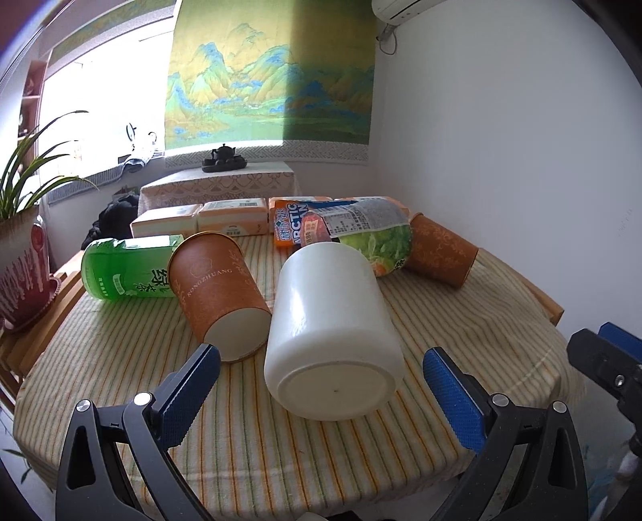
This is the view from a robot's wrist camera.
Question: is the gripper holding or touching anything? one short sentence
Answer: No, the jaws are open and empty.

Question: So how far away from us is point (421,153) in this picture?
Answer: roughly 1.20 meters

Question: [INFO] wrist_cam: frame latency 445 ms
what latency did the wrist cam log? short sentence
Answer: The wrist cam logged a frame latency of 445 ms.

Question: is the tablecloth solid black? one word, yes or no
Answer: No

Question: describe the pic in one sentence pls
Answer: A gripper's open jaws face a table with a striped cloth, holding a white container, brown paper cups, a green bottle and some packages, with a landscape painting on a blind behind.

